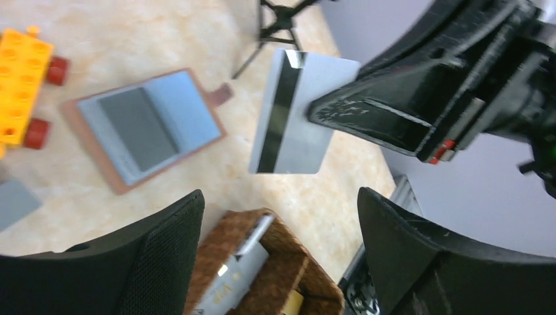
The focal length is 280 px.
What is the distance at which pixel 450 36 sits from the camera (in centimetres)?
15.9

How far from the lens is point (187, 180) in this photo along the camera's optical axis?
34.8cm

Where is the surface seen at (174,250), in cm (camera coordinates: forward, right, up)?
(10.0, -3.8, -3.3)

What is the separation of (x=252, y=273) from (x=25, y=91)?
0.310 m

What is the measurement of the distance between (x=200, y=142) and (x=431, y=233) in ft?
1.037

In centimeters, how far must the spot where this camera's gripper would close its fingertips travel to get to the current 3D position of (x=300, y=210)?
33.5

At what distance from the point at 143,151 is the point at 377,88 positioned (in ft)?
0.828

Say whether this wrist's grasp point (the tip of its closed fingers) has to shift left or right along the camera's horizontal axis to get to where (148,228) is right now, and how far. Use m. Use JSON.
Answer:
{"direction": "left", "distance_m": 0.043}

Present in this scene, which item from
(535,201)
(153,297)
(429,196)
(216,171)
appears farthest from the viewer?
(429,196)

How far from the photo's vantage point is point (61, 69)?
0.258 m

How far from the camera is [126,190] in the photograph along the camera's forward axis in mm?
297

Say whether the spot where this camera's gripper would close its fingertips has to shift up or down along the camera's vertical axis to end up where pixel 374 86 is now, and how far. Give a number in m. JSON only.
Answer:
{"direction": "up", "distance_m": 0.062}

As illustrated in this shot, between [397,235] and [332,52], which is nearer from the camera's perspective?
[397,235]

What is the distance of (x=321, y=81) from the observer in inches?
6.57

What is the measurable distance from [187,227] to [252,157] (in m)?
0.077

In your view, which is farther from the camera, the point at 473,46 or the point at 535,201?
the point at 535,201

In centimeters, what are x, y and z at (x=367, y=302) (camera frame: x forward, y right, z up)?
(52.8, 15.9, -27.1)

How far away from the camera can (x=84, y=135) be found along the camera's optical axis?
0.277 meters

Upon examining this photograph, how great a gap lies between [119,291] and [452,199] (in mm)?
830

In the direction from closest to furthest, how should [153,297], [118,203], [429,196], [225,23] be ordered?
[153,297] → [118,203] → [225,23] → [429,196]

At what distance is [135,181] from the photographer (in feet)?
0.975

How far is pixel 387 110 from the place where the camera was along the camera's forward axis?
0.178m

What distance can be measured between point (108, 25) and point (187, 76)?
0.325 ft

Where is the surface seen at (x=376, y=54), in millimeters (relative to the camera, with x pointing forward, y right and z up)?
(675, 223, 246)

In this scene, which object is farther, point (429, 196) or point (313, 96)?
point (429, 196)

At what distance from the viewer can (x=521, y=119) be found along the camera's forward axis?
0.197 meters

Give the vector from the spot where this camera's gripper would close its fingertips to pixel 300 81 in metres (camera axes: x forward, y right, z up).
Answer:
(0.014, 0.010, 0.063)
